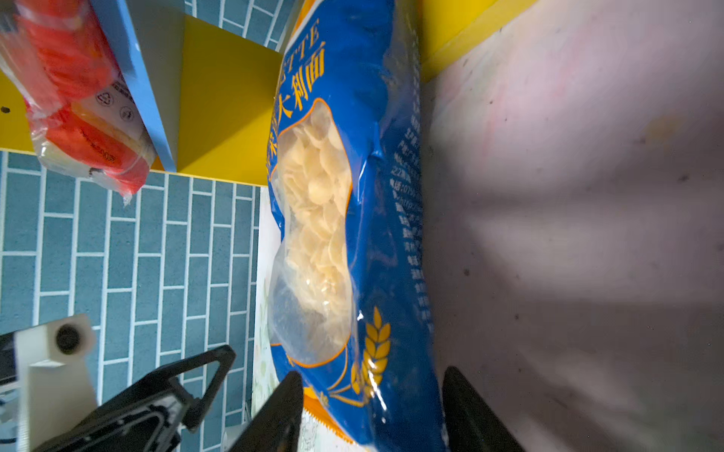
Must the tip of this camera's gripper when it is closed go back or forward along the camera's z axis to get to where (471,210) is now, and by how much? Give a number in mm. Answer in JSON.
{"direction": "forward", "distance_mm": 23}

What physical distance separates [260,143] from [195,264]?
0.329m

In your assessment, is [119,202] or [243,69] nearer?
[243,69]

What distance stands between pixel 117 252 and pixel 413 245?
24.39 inches

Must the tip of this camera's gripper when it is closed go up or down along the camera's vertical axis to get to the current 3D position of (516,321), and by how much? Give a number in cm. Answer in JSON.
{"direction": "up", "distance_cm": 1.9}

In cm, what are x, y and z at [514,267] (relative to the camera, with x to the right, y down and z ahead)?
(5.8, 1.2, 10.1)

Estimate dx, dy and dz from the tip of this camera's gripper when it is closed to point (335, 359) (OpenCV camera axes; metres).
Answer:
(-0.011, -0.005, 0.004)

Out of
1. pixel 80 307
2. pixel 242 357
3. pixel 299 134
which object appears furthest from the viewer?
pixel 242 357

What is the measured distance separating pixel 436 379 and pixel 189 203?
0.613 meters

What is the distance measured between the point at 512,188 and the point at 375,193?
56mm

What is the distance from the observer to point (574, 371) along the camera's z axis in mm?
84

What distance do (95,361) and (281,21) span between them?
2.218 feet

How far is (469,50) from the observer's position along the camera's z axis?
11.9 cm

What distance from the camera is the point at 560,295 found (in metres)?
0.088

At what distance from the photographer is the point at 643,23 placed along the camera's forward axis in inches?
2.86

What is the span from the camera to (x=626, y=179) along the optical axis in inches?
2.95

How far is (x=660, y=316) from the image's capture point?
2.69 inches

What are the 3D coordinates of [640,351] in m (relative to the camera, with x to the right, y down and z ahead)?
(0.076, 0.030, 0.071)

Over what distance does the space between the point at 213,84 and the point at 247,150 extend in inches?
3.43

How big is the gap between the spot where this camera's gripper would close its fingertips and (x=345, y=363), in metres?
0.009

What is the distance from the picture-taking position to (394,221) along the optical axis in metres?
0.093

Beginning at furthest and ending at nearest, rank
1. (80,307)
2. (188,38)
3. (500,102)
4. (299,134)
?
(80,307) → (188,38) → (299,134) → (500,102)

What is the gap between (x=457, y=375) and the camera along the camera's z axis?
8.6cm

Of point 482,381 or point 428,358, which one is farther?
point 482,381

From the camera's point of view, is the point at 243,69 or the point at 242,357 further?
the point at 242,357

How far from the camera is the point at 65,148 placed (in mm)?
176

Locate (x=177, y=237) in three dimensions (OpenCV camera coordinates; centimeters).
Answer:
(-39.6, 0.6, 52.9)
